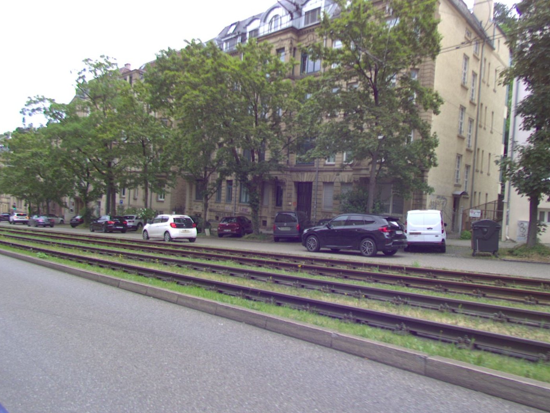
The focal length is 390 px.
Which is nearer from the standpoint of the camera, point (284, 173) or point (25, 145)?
point (284, 173)

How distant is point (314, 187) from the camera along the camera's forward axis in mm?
29209

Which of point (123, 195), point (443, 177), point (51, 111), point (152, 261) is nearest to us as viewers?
point (152, 261)

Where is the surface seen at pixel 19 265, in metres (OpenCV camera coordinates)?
(-6.35, 1.44, 10.25)

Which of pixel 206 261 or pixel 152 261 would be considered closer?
pixel 206 261

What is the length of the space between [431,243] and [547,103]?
6.61 m

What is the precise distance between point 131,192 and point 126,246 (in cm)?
3693

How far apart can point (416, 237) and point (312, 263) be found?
5009mm

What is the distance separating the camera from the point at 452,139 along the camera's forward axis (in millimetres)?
25729

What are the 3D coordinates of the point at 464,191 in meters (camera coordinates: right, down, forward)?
(13.50, -1.00, 27.17)

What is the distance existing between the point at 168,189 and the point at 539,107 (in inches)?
1162

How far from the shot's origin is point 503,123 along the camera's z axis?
33813 mm

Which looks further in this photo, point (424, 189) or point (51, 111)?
point (51, 111)

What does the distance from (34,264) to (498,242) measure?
603 inches

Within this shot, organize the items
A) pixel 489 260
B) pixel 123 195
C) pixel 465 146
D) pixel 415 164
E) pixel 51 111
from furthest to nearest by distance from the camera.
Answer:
pixel 123 195
pixel 51 111
pixel 465 146
pixel 415 164
pixel 489 260

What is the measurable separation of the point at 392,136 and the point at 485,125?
15.9 metres

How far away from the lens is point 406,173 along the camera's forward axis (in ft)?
60.9

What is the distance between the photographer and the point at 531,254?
13698mm

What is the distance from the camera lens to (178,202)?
146 feet

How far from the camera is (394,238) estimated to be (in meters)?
13.7

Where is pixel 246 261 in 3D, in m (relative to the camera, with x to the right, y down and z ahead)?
(-0.83, 1.55, 11.61)

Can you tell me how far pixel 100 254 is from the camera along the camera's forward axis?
1320cm

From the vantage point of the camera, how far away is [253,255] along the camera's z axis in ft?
42.5
